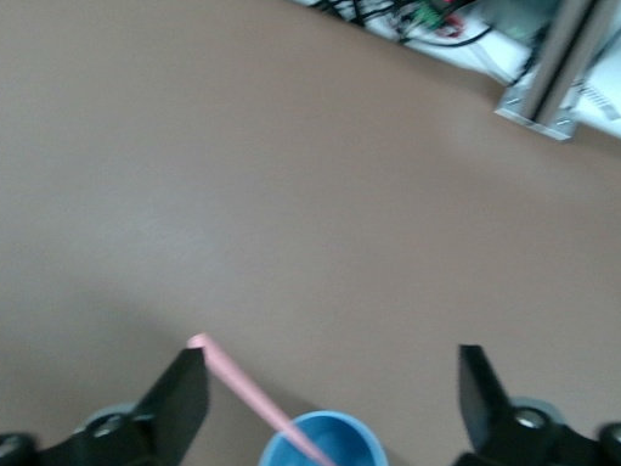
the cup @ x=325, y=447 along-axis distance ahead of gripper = 0.17 m
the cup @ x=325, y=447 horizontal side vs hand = left
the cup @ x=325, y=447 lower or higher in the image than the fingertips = lower
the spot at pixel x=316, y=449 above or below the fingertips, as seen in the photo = below
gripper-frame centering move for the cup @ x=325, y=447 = left 0.02 m / down 0.15 m
